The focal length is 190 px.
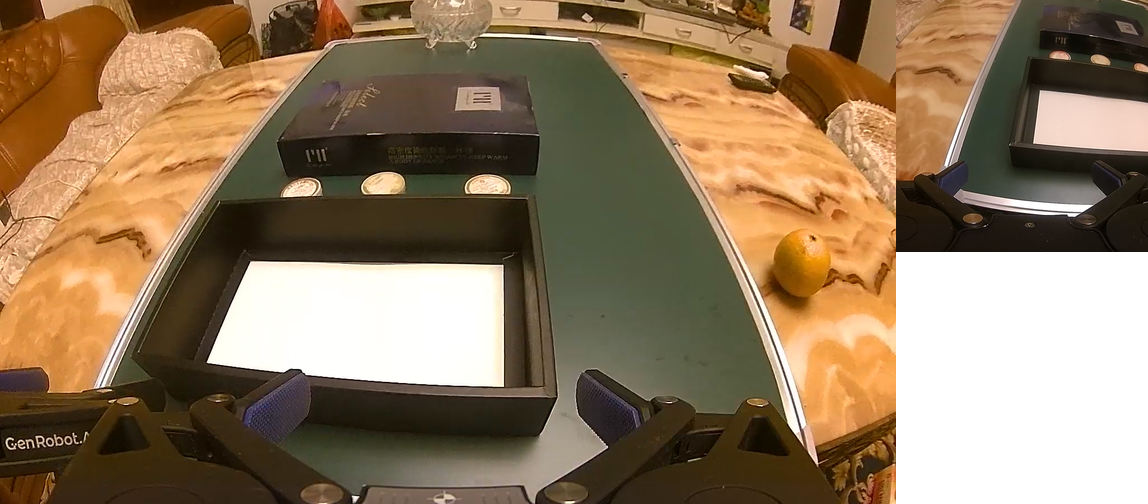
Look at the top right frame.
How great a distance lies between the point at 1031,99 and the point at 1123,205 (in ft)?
0.842

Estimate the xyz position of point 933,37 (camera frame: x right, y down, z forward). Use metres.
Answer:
(-0.264, -0.256, 0.481)

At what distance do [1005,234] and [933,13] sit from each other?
0.800 metres

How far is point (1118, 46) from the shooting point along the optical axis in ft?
1.140

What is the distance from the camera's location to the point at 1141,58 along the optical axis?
35.5cm

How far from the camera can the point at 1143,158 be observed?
0.194 m

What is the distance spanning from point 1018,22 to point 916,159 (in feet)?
1.392

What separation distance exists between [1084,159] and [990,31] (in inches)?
16.61

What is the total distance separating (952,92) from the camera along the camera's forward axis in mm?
346

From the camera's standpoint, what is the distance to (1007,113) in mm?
300

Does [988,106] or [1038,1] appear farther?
[1038,1]

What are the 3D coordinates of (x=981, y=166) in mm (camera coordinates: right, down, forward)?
(-55, 55, 253)

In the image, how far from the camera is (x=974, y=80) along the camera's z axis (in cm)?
36.1

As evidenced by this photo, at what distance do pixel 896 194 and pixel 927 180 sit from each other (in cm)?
2.0

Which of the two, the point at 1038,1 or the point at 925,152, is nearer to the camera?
the point at 925,152

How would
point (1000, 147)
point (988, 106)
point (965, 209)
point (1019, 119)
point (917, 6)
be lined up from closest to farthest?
point (965, 209)
point (1019, 119)
point (1000, 147)
point (988, 106)
point (917, 6)

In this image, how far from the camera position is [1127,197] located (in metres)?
0.070

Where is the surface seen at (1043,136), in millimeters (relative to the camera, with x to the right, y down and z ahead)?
(31, 15, 272)

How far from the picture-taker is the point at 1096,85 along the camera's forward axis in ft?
1.007

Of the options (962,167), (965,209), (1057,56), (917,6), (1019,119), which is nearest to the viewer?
(965,209)

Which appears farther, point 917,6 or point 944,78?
point 917,6

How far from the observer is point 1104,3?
587 mm

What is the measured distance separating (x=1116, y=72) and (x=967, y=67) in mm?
292
